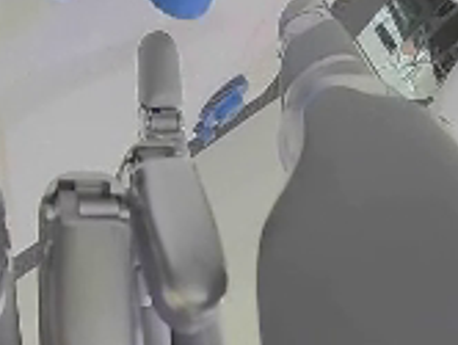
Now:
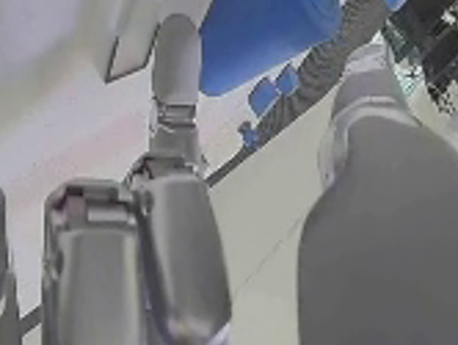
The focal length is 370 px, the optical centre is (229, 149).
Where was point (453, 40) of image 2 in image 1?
out of view
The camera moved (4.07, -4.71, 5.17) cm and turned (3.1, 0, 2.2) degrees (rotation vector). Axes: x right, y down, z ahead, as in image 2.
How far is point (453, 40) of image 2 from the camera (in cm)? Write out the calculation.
Match in image 1: out of view, so can't triangulate
Depth ≈ 165.4 cm
